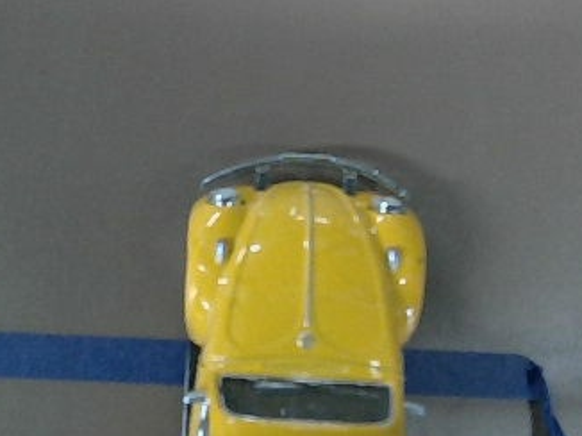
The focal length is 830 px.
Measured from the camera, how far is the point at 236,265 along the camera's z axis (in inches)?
6.06

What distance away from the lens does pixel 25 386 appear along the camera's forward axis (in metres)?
0.18

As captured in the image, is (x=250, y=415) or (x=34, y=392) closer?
(x=250, y=415)

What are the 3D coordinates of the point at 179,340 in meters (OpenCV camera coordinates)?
(-0.025, 0.028, 0.186)

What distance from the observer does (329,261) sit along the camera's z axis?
0.15 metres

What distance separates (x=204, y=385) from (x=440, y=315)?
6.7 cm

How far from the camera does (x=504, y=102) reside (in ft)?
0.63

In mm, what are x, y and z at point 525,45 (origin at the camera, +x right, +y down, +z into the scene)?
(54, -40, 194)

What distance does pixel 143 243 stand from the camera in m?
0.19

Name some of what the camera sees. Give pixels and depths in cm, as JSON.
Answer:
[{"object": "yellow beetle car", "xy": [299, 333], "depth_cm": 14.7}]

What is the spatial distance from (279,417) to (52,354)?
0.224 ft

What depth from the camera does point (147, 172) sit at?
0.611 ft

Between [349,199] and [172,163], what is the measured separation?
0.05 m

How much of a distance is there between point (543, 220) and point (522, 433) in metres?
0.05

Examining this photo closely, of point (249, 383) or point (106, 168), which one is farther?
point (106, 168)

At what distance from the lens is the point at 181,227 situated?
187 millimetres

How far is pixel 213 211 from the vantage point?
0.533 ft
